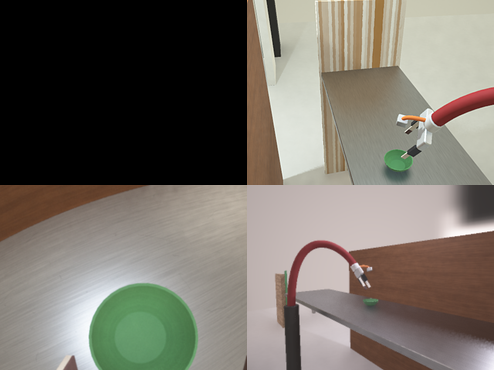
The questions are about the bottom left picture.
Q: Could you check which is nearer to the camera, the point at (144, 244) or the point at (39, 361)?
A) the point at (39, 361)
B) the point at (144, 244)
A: A
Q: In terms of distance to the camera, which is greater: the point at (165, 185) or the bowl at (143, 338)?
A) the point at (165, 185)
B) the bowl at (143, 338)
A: A
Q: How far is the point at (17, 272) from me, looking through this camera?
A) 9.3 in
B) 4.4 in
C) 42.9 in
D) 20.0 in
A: A
